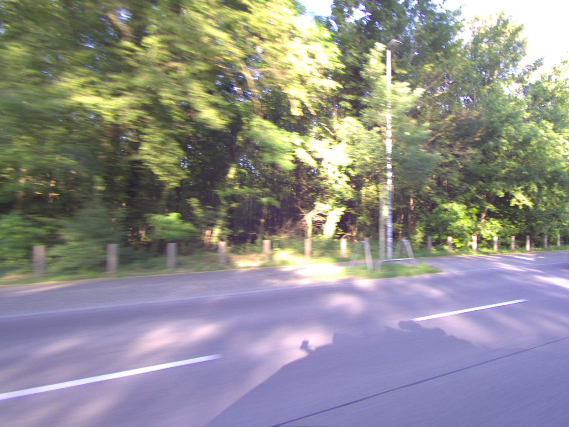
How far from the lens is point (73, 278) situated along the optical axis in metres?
9.43

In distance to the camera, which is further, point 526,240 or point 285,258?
point 526,240

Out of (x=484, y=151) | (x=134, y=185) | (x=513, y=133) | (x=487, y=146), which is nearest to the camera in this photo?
(x=134, y=185)

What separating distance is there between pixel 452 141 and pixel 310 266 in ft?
44.0

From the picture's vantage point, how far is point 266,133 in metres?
11.2

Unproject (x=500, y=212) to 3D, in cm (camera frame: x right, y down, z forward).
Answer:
(1396, -5, 2183)

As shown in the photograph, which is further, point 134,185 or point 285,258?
point 134,185

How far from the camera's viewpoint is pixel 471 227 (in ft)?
66.6

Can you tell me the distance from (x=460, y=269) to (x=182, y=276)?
25.7 feet

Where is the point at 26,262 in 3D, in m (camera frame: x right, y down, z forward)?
(-7.33, 1.34, 10.42)

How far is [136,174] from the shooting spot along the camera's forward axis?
15629mm

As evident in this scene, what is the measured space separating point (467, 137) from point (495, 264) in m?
7.53

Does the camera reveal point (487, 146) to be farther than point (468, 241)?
No

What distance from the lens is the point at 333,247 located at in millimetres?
15147

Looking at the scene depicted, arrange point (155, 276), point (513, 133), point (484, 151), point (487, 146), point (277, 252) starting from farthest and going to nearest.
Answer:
point (484, 151), point (487, 146), point (513, 133), point (277, 252), point (155, 276)

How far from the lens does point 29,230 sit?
1119cm

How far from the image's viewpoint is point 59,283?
8.49m

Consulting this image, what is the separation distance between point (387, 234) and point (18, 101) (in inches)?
481

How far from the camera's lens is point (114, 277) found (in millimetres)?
9446

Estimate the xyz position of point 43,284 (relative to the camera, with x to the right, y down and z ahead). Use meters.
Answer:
(-5.55, 1.59, 8.43)

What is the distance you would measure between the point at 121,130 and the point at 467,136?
1465 centimetres

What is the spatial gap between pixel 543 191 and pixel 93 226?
833 inches

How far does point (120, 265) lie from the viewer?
35.8ft
